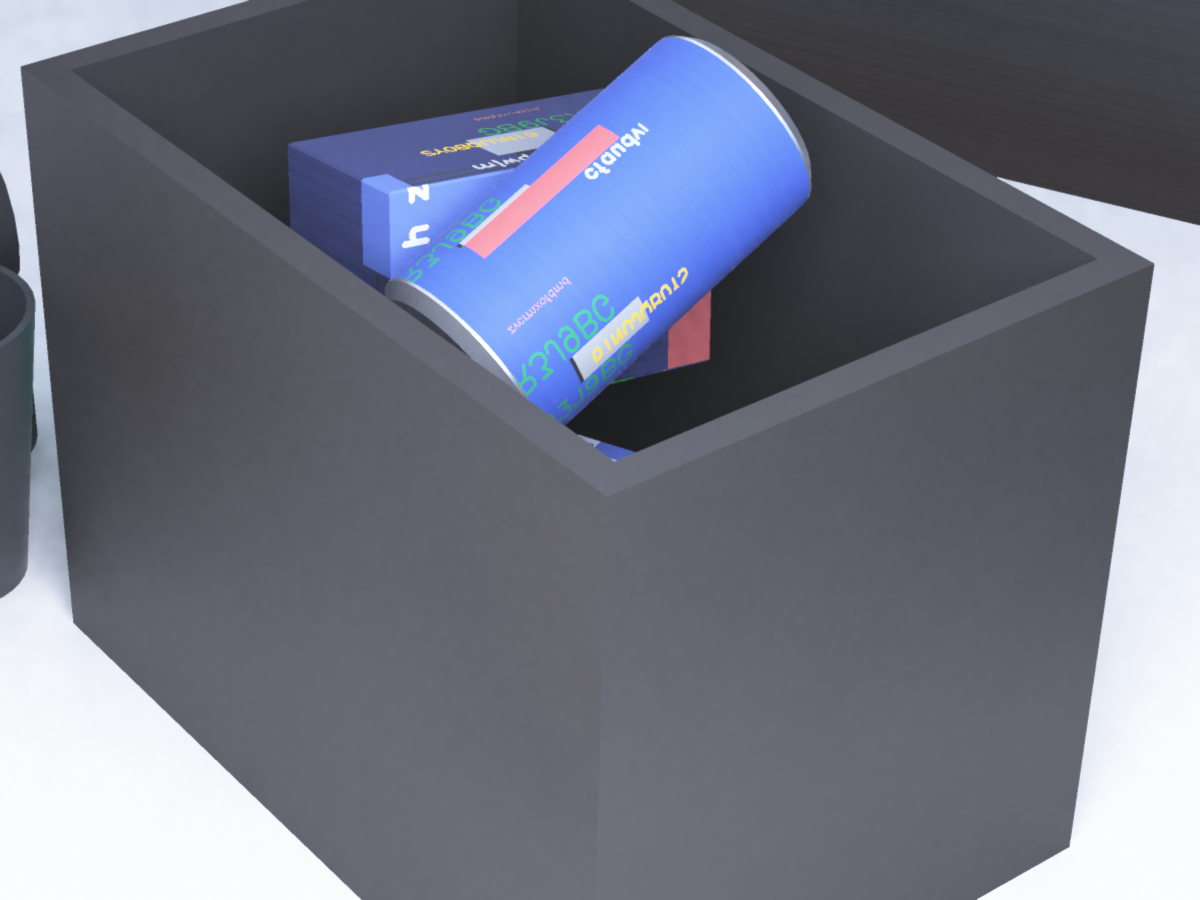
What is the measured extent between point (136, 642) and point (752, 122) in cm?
30.2

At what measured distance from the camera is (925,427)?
80.7cm

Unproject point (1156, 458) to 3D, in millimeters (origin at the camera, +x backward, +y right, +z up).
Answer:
(-1156, 219, -3)

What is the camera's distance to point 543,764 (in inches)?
31.79

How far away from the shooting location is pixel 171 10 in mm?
1480

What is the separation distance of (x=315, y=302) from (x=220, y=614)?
16.0 cm

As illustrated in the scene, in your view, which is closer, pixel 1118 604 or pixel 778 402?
pixel 778 402

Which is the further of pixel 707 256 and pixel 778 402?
pixel 707 256

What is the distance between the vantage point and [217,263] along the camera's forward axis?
0.865m

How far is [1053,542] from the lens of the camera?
0.873 meters

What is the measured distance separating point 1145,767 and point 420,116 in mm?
337

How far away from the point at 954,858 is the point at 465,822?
0.538 feet

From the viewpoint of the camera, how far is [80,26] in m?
1.462

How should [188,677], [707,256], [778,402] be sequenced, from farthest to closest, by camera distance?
[188,677], [707,256], [778,402]

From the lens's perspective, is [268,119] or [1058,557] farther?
[268,119]

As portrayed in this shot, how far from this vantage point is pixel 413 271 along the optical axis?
84.6cm

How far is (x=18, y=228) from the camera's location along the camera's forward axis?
1.290 m

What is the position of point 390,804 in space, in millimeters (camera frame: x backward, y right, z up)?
(-893, -64, -108)

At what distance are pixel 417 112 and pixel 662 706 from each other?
0.315 meters

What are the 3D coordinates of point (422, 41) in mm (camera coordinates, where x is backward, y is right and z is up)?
(-1015, -61, 141)

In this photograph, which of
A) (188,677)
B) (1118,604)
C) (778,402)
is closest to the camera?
(778,402)

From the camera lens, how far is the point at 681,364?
95.7cm

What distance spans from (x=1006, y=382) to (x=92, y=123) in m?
0.293
